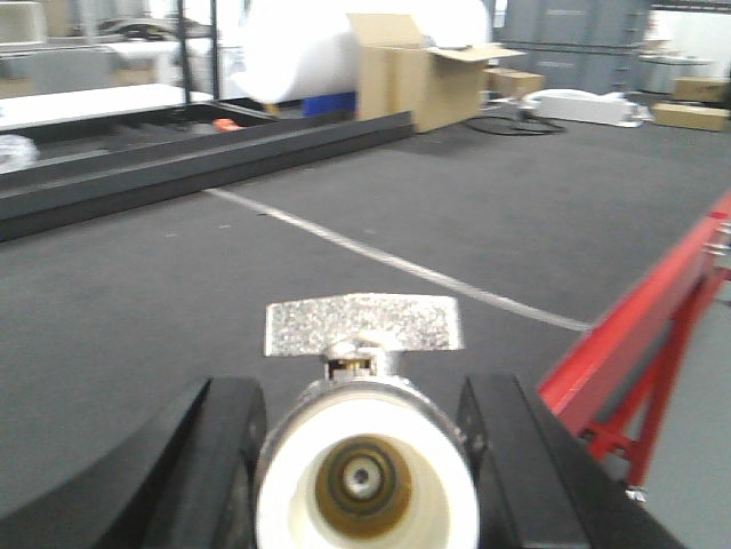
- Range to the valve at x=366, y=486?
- 10.8 cm
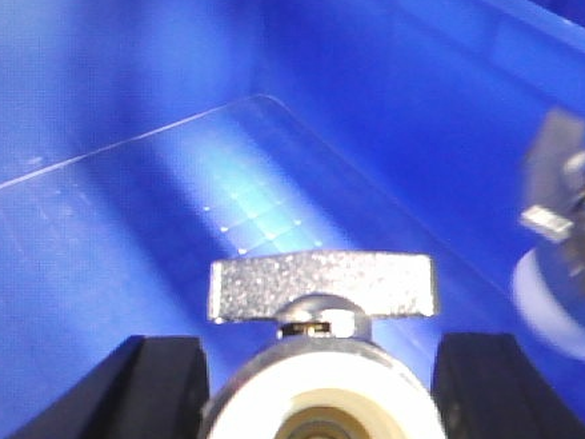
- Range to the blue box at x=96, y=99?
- 41.3 cm
